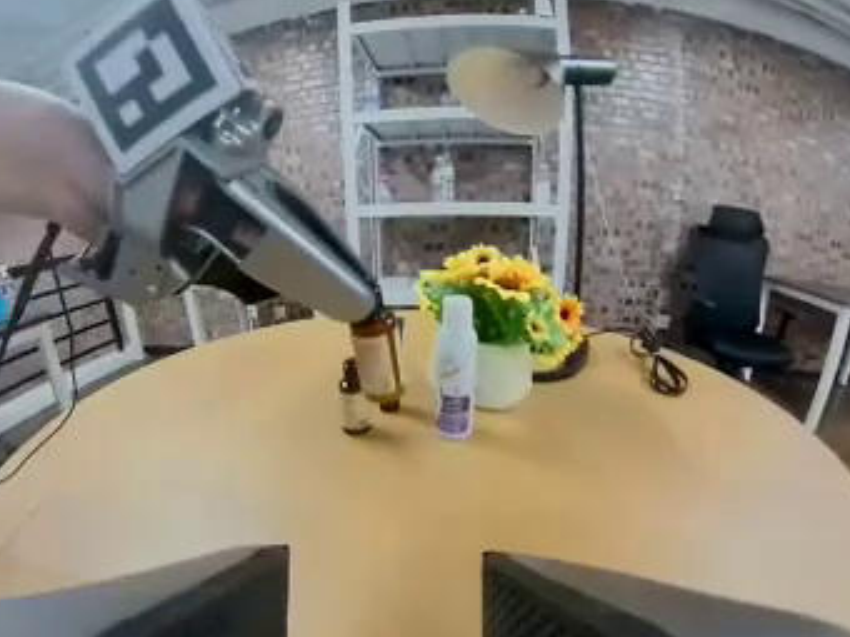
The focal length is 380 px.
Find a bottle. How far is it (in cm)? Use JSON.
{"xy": [458, 340], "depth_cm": 33.9}
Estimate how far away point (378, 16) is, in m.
1.837
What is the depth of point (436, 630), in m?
0.187
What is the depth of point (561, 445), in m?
0.352
